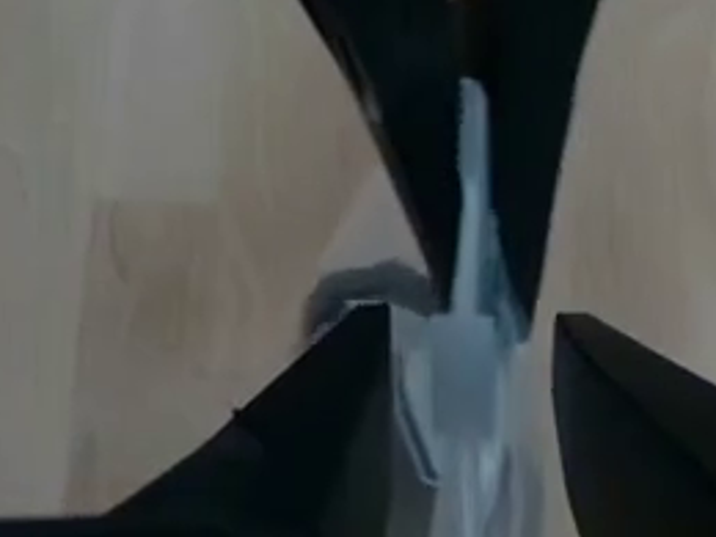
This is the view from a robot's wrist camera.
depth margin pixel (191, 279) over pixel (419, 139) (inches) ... 7.8
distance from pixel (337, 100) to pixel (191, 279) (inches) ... 3.3
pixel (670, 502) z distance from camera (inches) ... 2.8
